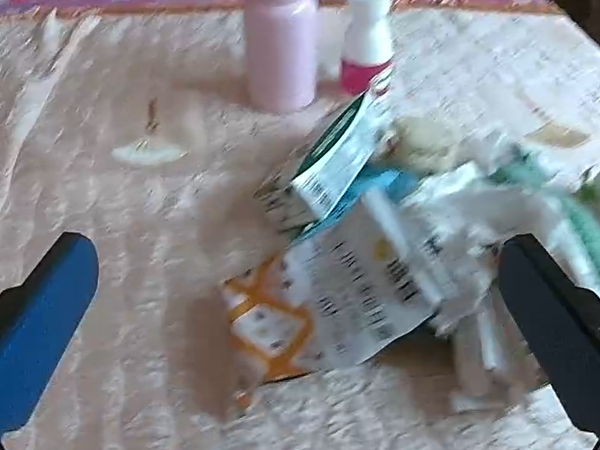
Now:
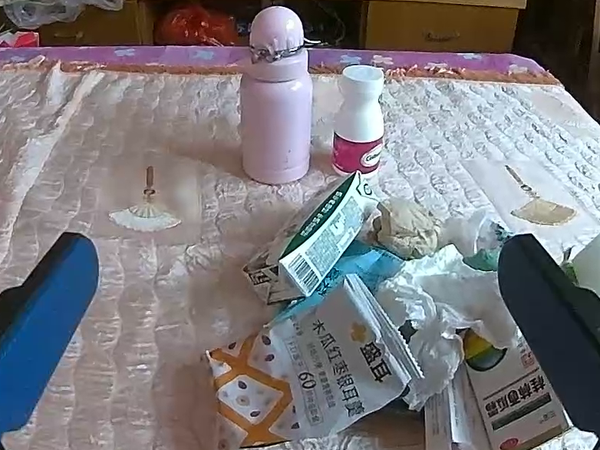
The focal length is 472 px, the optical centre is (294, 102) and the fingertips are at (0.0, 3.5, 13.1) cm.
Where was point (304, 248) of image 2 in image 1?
[317, 168]
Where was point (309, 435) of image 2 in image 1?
[334, 365]
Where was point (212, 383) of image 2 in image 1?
[227, 316]
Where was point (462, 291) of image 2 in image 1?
[486, 205]
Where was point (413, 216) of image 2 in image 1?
[430, 134]
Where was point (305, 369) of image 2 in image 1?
[326, 293]
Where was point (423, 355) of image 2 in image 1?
[451, 272]
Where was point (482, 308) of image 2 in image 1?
[509, 222]
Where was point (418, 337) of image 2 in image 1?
[445, 254]
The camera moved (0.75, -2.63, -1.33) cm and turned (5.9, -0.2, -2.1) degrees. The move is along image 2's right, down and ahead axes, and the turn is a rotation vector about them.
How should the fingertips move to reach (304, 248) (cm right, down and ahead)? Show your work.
In image 1: (317, 168)
Lens distortion: too large to triangulate
Depth ≈ 31.3 cm
Right of the camera ≈ 0.6 cm
Down from the camera ≈ 10.0 cm
Offset = (right, down, depth) - fingertips = (0.6, 10.0, 31.3) - (0.0, 3.5, 13.1) = (0.6, 6.5, 18.2) cm
If I closed now, would that point be between the fingertips? no
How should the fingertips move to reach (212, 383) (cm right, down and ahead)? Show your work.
In image 1: (227, 316)
Lens distortion: too large to triangulate
Depth ≈ 24.0 cm
Right of the camera ≈ -4.8 cm
Down from the camera ≈ 16.5 cm
Offset = (right, down, depth) - fingertips = (-4.8, 16.5, 24.0) - (0.0, 3.5, 13.1) = (-4.8, 13.0, 10.9) cm
If I closed now, would that point be between the fingertips? no
